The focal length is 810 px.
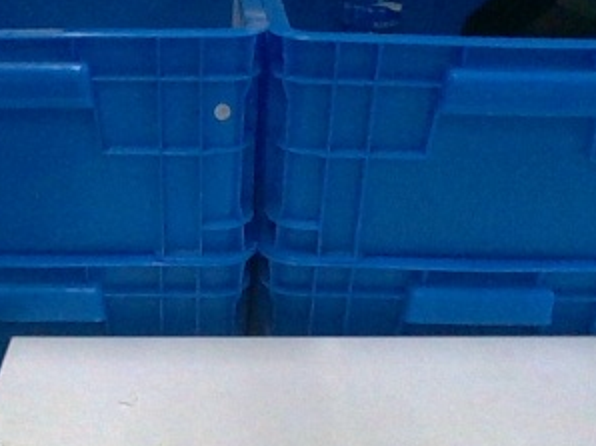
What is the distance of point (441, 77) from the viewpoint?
0.53 meters

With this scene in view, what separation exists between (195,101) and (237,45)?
1.71 inches

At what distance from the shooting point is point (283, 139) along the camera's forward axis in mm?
547

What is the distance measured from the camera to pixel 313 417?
1.647 feet

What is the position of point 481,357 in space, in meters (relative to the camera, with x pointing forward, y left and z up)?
(0.572, -0.126, -0.094)

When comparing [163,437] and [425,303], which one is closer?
[163,437]

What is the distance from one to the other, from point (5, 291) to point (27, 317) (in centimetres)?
2.4

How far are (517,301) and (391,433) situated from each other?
0.16 metres

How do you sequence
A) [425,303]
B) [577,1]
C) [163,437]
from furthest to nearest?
[577,1] > [425,303] > [163,437]

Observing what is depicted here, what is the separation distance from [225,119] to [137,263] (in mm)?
118

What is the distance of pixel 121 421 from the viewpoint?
19.08 inches

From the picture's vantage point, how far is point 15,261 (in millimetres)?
543

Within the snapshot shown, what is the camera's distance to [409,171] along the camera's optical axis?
55.7 cm

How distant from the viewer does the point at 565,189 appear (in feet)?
1.88

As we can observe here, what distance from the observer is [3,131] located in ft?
1.66

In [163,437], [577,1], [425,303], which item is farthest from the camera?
[577,1]

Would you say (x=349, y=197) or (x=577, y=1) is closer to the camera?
(x=349, y=197)

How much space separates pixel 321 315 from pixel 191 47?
220 mm

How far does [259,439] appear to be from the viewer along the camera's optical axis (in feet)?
1.58

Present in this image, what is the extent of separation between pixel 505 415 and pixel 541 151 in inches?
6.89

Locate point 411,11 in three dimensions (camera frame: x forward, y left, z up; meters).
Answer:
(0.915, -0.119, 0.228)

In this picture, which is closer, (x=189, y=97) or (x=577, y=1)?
(x=189, y=97)

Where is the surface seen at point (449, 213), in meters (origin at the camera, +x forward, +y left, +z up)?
(0.574, -0.102, 0.006)
